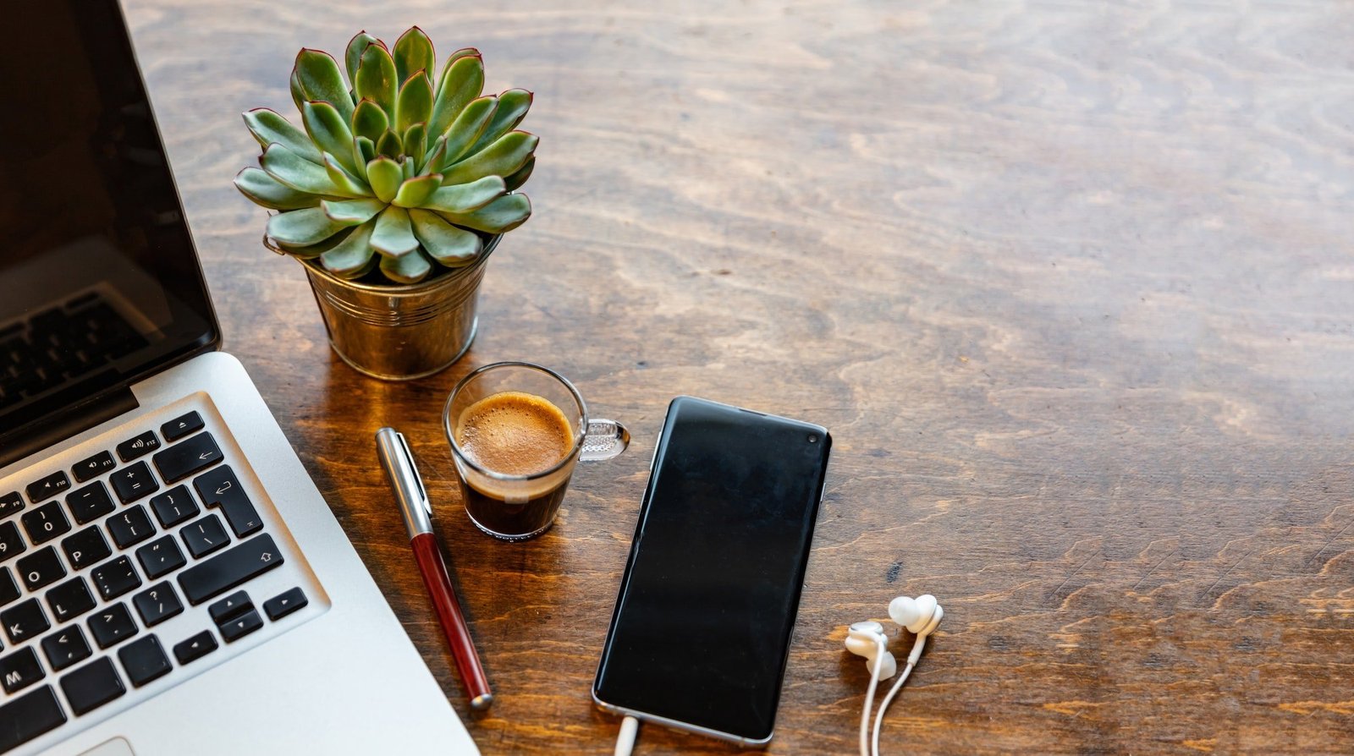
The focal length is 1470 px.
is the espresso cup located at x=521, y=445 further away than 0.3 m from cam yes
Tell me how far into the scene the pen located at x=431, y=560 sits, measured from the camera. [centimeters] approximately 63.4 cm
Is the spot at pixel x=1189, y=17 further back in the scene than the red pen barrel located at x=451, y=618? yes
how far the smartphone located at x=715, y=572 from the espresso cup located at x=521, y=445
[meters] approximately 0.101 m
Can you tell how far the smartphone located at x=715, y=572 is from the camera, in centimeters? approximately 64.5 cm
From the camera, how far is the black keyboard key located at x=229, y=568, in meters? approximately 0.599 m
